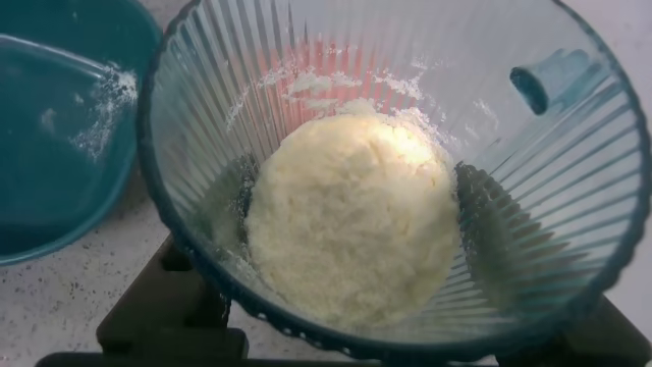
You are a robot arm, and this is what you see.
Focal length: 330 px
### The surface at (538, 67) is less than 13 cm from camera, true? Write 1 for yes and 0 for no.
1

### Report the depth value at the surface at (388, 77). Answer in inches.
5.0 in.

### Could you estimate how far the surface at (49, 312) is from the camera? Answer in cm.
23.6 cm.

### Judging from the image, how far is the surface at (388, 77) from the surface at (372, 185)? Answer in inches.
1.7 in.

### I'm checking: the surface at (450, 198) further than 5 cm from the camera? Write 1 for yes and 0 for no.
1

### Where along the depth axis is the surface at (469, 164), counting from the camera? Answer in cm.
12.4 cm.

